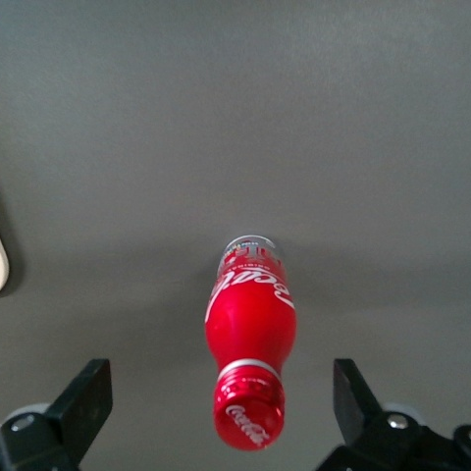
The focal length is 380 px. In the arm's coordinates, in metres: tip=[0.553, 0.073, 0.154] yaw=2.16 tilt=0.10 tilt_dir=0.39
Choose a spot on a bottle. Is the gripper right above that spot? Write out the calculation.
Bottle: pixel (251, 324)
Spot straight below the gripper: (218, 365)
Error right in the picture ≈ 0.014 m
Error up in the picture ≈ 0.012 m
Picture right, in the arm's axes = (cos(yaw), sin(yaw)) = (cos(2.16), sin(2.16)) = (-0.556, 0.831)
Picture up, in the arm's axes = (-sin(yaw), cos(yaw)) = (-0.831, -0.556)
Move = error right × picture right + error up × picture up = 0.014 × (-0.556, 0.831) + 0.012 × (-0.831, -0.556) = (-0.018, 0.005) m
Target = tip + move = (0.553, 0.073) + (-0.018, 0.005) = (0.535, 0.078) m
Length of the move = √((-0.018)² + 0.005²) = 0.019 m
Lined up (within 0.02 m)? 0.019 < 0.02, so yes
